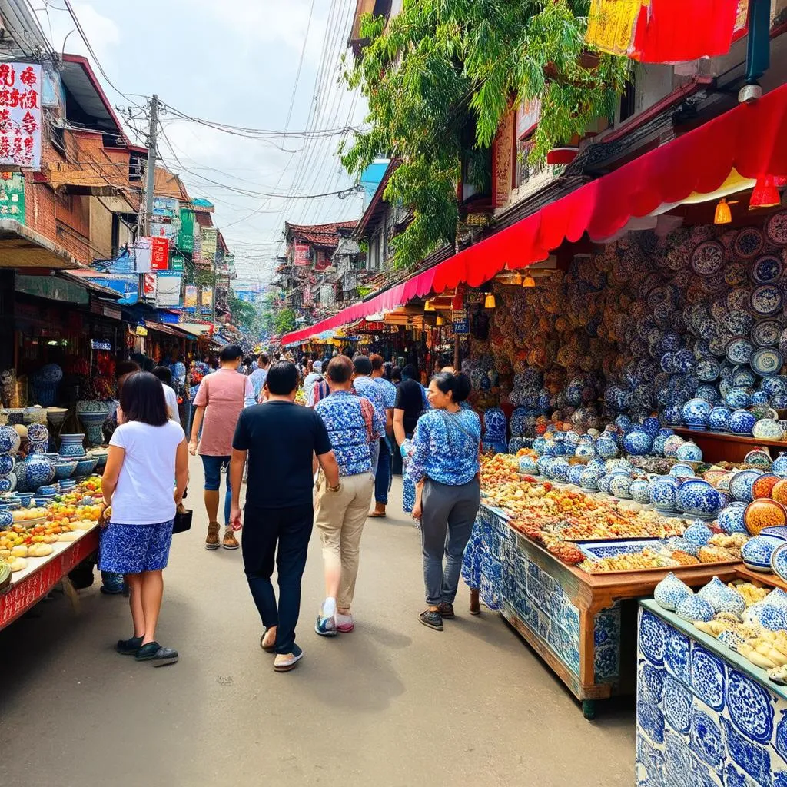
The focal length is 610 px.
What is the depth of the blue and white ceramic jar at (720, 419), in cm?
529.3
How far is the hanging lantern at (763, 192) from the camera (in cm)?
288.5
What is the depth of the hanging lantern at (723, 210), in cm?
414.1
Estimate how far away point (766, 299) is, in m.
5.266
